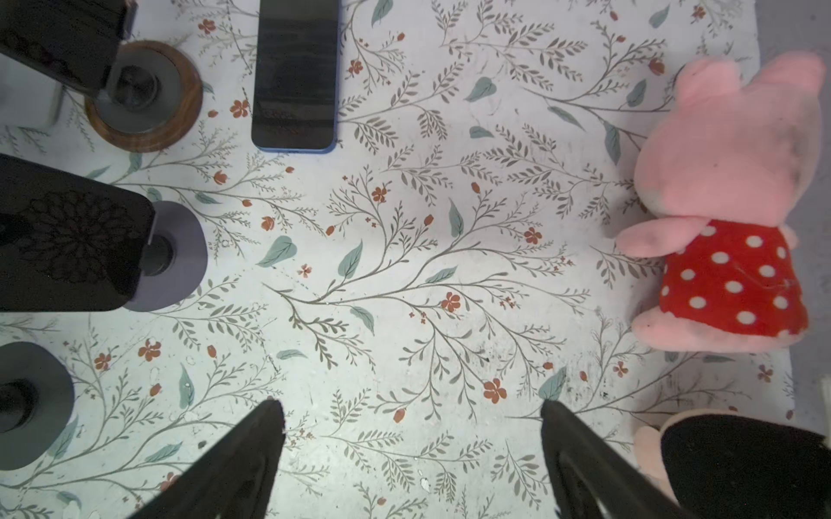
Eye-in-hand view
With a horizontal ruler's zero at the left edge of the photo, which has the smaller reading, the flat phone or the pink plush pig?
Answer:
The flat phone
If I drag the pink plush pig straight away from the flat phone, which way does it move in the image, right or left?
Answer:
Right
